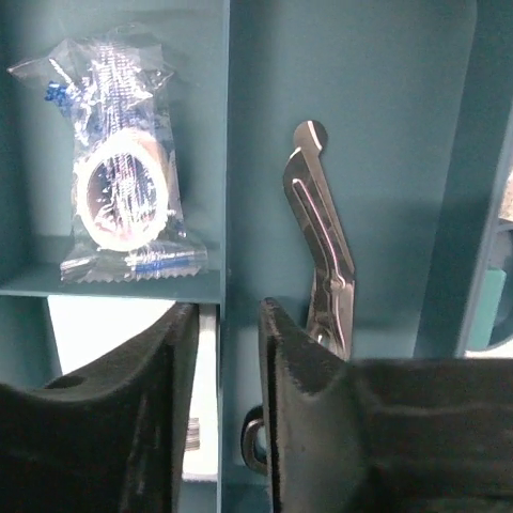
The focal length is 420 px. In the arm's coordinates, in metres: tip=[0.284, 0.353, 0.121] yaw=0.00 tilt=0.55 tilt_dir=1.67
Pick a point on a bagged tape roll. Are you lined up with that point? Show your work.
Bagged tape roll: pixel (122, 189)
Spot straight below the gripper: (236, 300)
Offset right in the picture ≈ -0.032 m
Offset up in the picture ≈ 0.043 m
Picture right, in the arm's axes = (cos(yaw), sin(yaw)) = (cos(0.00), sin(0.00)) = (1.000, 0.000)
Picture up, in the arm's axes = (-sin(yaw), cos(yaw)) = (0.000, 1.000)
Move = offset right × picture right + offset up × picture up = -0.032 × (1.000, 0.000) + 0.043 × (0.000, 1.000) = (-0.032, 0.043) m
Target = tip + move = (0.284, 0.353) + (-0.032, 0.043) = (0.252, 0.396) m
Distance to move = √((-0.032)² + 0.043²) = 0.054 m
Lined up (within 0.02 m)? 0.054 ≥ 0.02, so no
